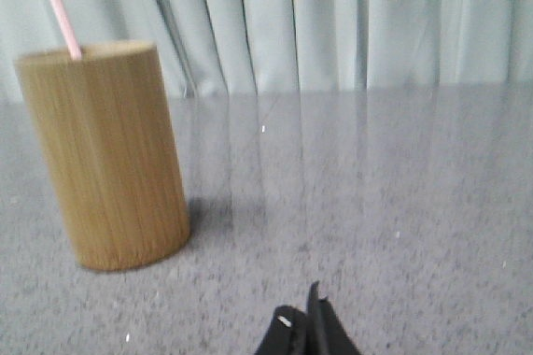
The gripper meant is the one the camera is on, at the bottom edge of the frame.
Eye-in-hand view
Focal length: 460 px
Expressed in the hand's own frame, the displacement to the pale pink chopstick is 15.0 centimetres to the left, 7.0 centimetres up and 22.1 centimetres forward.
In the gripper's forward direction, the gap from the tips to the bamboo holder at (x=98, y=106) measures 16.3 centimetres.
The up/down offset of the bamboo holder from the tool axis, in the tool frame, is 3.6 centimetres up.
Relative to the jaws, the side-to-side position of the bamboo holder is 11.4 centimetres to the left.
